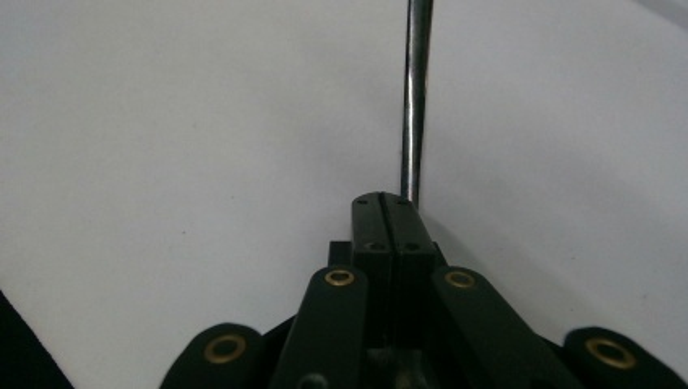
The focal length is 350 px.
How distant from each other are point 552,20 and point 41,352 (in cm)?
21.0

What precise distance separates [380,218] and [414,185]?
34 millimetres

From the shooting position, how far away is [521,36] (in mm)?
132

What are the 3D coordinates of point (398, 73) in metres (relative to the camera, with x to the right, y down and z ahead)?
(0.021, -0.045, 0.130)

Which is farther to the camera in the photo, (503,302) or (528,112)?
(528,112)

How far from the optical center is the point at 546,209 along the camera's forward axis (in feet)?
0.369

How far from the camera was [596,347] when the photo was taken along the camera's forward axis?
2.20 inches

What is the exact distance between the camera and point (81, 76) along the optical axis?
0.452 feet

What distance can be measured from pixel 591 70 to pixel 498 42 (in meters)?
0.034

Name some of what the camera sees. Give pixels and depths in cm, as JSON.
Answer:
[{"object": "thin metal rod", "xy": [414, 104], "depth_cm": 12.6}]

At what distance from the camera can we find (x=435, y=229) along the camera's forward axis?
11.0 centimetres

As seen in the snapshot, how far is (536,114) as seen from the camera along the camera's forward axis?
0.123 m

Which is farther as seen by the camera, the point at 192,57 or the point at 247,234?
the point at 192,57

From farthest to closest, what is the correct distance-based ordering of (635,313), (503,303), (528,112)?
(528,112), (635,313), (503,303)

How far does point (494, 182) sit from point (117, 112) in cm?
13.9

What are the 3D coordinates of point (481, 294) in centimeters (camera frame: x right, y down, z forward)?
(2.6, 1.9, 6.6)

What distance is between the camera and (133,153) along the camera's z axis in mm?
127

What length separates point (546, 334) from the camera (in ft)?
0.314
